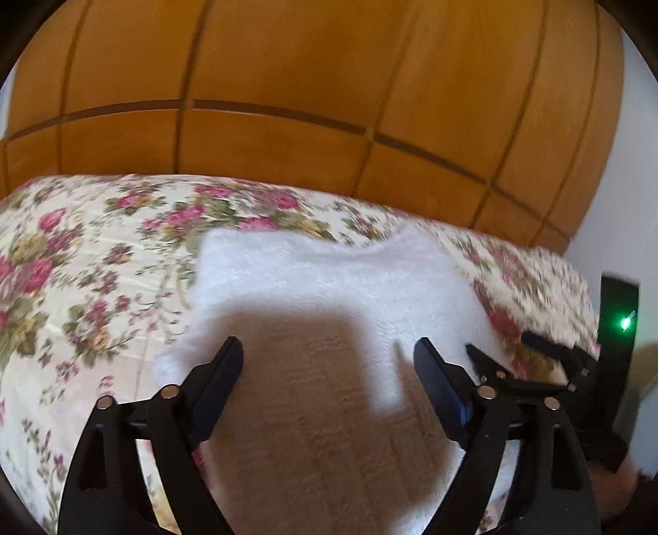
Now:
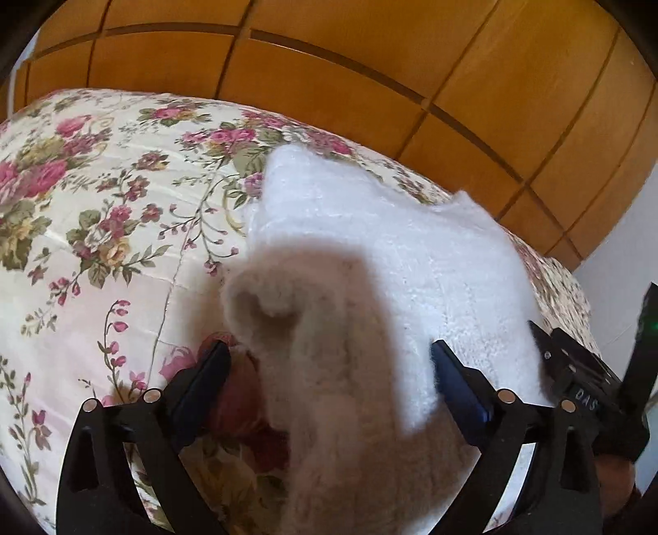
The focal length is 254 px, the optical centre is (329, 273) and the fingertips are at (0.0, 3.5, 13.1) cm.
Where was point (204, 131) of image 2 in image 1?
[160, 216]
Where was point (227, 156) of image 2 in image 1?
[180, 238]
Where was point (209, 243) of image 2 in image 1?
[167, 325]
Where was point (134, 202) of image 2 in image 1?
[108, 295]
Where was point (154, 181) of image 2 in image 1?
[122, 274]
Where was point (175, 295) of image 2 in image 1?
[144, 369]
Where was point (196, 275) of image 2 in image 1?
[159, 351]
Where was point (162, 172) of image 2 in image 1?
[127, 264]
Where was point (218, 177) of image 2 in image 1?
[173, 261]
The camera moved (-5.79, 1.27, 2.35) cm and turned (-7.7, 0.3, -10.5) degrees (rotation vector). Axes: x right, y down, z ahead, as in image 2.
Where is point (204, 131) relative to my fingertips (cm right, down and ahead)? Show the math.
In image 1: (160, 216)
Lens distortion: too large to triangulate
Estimated depth ≈ 23.0 cm
Right of the camera ≈ -14.2 cm
Down from the camera ≈ -16.0 cm
Offset = (right, down, depth) - fingertips = (-14.2, -16.0, 23.0) - (0.0, 3.5, 13.1) = (-14.2, -19.5, 9.9) cm
Would closing now pinch that exact spot? no
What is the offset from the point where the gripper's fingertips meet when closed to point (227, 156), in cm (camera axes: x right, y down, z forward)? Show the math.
In image 1: (180, 238)
Lens distortion: too large to triangulate
Estimated depth ≈ 22.0 cm
Right of the camera ≈ -10.2 cm
Down from the camera ≈ -11.7 cm
Offset = (right, down, depth) - fingertips = (-10.2, -11.7, 22.0) - (0.0, 3.5, 13.1) = (-10.2, -15.2, 8.9) cm
Would closing now pinch that exact spot? no
